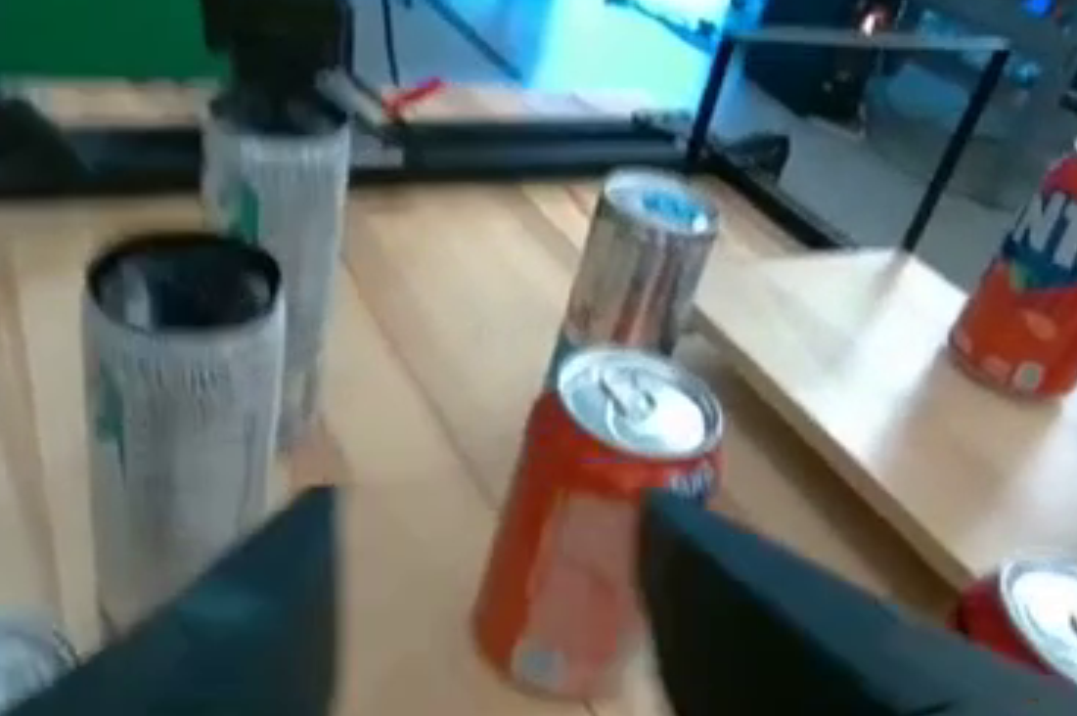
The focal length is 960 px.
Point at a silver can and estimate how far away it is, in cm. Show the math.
Position in the image: (652, 218)
Edges: (579, 271), (692, 305)
Apparent size = √((692 - 579)² + (305 - 271)²) = 118 px
Real size ≈ 5.0 cm
Distance = focal length · real size / apparent size = 960 · 5.0 / 118 = 40.7 cm
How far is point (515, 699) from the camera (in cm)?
35.2
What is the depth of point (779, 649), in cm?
7.4
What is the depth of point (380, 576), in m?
0.391
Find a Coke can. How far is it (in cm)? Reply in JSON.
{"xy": [1046, 611], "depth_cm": 25.8}
